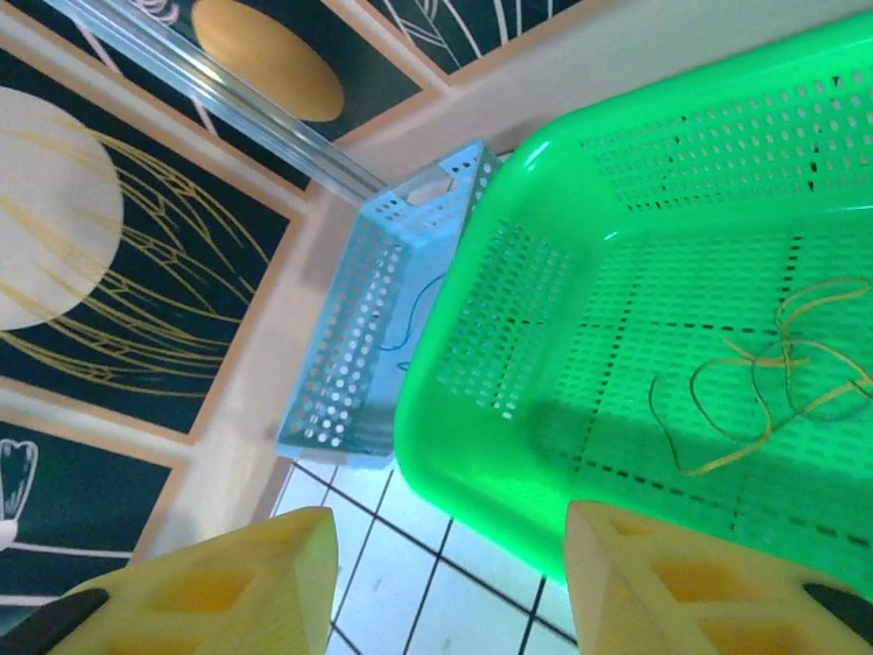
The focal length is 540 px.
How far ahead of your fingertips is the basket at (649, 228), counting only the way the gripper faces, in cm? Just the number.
31.0
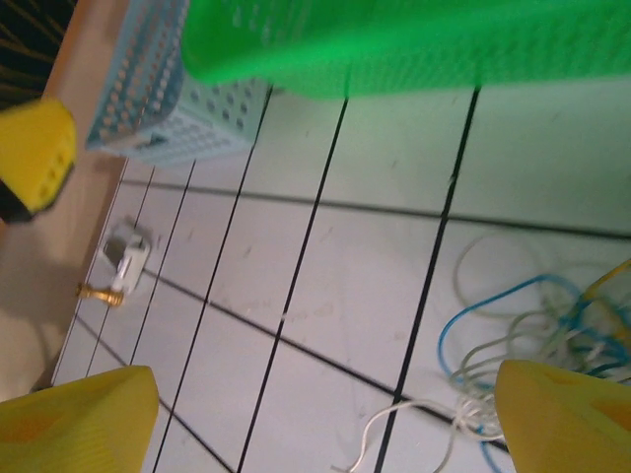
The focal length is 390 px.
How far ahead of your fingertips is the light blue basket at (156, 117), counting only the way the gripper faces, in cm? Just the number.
24.8
